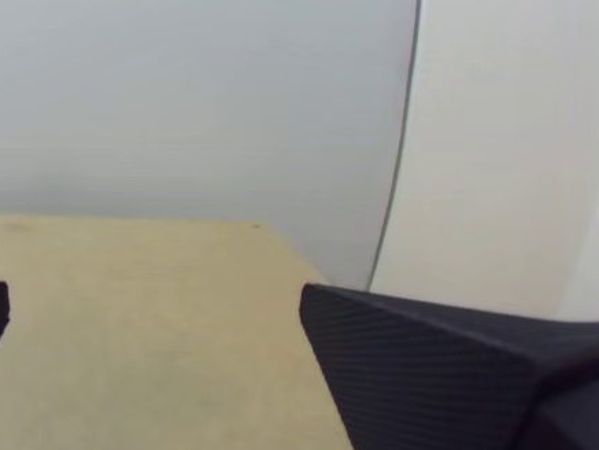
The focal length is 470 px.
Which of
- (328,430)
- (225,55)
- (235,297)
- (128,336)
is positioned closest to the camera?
(328,430)

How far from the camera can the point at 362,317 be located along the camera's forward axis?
3.52 inches

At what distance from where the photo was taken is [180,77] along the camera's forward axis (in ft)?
1.88

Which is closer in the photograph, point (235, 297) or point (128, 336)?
point (128, 336)

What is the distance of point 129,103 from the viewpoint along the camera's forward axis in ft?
1.81

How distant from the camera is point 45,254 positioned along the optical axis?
0.41 m

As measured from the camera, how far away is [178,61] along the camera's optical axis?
56.3 centimetres

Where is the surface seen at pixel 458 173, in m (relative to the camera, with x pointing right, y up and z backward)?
(0.274, 0.078, -0.767)

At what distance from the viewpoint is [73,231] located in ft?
1.56

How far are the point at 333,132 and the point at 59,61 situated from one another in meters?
0.41

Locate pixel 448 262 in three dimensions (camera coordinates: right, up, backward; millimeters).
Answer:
(268, -69, -805)

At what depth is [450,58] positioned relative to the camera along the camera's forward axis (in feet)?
2.40

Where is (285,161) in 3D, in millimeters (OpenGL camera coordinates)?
(-19, 93, -693)

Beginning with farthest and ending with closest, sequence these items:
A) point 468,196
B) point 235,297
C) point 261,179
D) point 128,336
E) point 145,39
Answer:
point 468,196, point 261,179, point 145,39, point 235,297, point 128,336

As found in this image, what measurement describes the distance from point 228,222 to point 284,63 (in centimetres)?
23.8

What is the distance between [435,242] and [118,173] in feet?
1.78

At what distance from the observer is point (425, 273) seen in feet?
2.74

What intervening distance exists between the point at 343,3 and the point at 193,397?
0.58m

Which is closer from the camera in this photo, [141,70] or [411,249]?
[141,70]

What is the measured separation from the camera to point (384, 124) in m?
0.76

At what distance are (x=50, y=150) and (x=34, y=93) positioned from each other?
0.07m

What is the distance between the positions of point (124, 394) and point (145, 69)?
420 mm
